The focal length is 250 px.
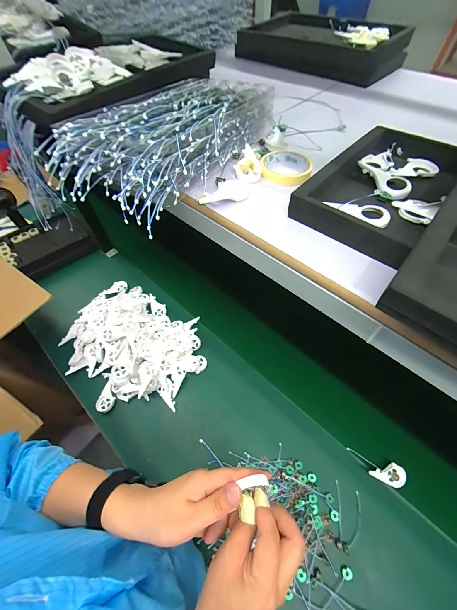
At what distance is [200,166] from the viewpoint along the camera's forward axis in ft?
1.312

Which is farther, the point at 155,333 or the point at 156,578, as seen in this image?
the point at 155,333

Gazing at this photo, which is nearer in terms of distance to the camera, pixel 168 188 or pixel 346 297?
pixel 346 297

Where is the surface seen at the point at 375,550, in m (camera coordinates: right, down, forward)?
(0.294, 0.492, 0.483)

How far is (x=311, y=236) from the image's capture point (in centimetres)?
36.1

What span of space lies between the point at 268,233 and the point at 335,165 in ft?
0.481

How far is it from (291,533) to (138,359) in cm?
54.2

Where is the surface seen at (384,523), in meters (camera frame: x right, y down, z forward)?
(0.321, 0.450, 0.500)

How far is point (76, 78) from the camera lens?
500mm

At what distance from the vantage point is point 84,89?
0.495m

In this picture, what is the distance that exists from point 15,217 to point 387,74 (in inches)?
54.07

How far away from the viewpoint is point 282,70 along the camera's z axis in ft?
2.339

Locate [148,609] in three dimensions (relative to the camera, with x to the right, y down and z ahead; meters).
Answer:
(-0.076, 0.289, 0.227)

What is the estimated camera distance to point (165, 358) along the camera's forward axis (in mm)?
676

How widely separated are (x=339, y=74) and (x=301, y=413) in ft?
2.884

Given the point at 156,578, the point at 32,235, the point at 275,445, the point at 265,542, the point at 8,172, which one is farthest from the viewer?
the point at 8,172

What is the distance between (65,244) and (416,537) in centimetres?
126.8

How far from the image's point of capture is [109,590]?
8.61 inches

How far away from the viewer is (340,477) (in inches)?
21.71

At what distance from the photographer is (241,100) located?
0.447 m

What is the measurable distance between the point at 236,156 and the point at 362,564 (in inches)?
32.48

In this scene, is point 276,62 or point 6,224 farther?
point 6,224

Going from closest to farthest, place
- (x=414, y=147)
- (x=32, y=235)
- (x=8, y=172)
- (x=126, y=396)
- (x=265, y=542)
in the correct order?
(x=265, y=542)
(x=414, y=147)
(x=126, y=396)
(x=32, y=235)
(x=8, y=172)
